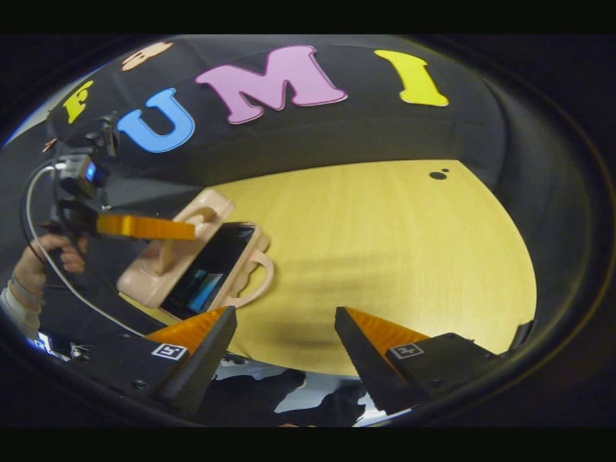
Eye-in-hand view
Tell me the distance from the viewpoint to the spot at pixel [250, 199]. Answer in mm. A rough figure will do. 668 millimetres
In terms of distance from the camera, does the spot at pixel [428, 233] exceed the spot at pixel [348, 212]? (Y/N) N
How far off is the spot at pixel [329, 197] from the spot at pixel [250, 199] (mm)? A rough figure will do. 290 millimetres
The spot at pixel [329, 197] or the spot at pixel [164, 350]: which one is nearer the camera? the spot at pixel [164, 350]
